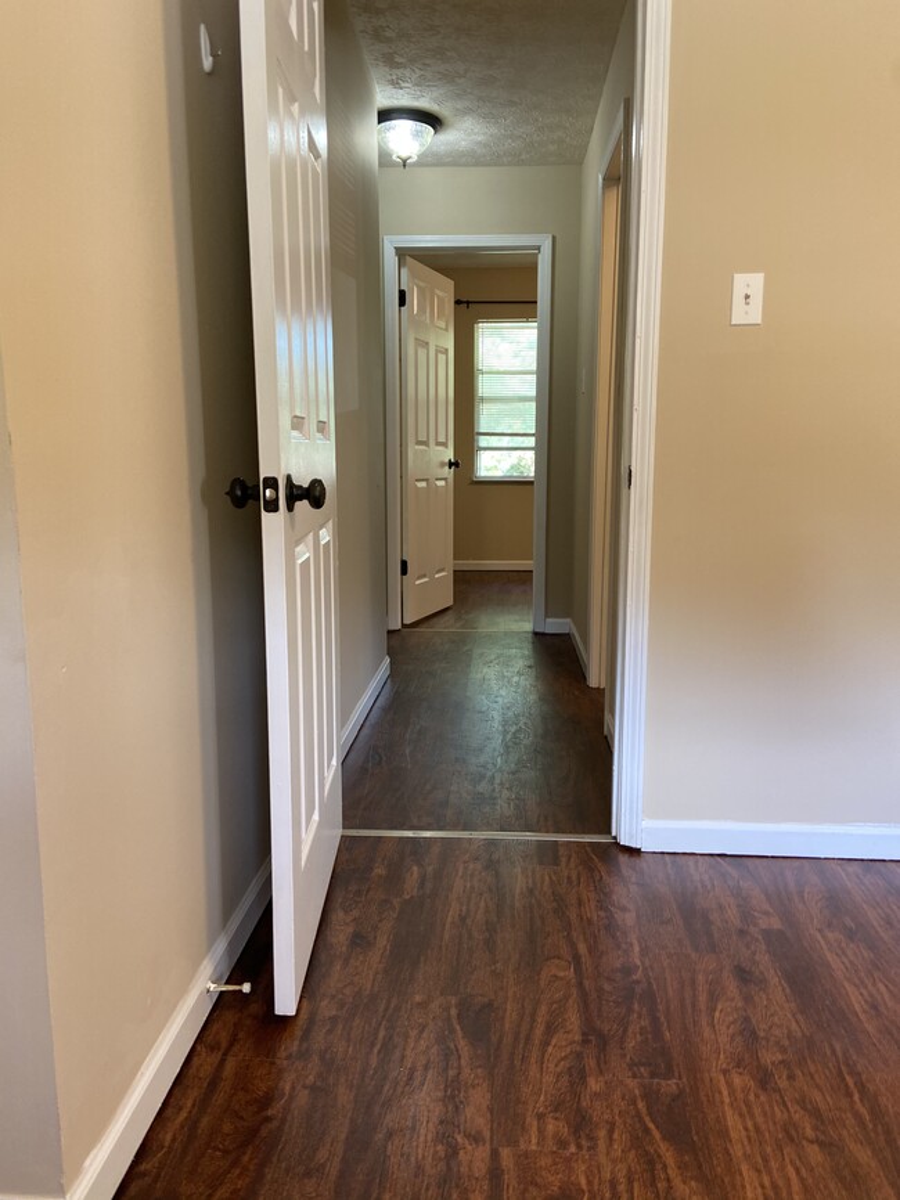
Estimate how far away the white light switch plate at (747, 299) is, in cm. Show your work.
Opposite edges: (748, 272), (746, 326)
Actual span ≈ 12.6 cm
Span in pixels = √((748 - 746)² + (326 - 272)²) = 54 px
Focal length ≈ 870 px
Depth = focal length · actual span / span in pixels = 870 · 12.6 / 54 = 203.0 cm
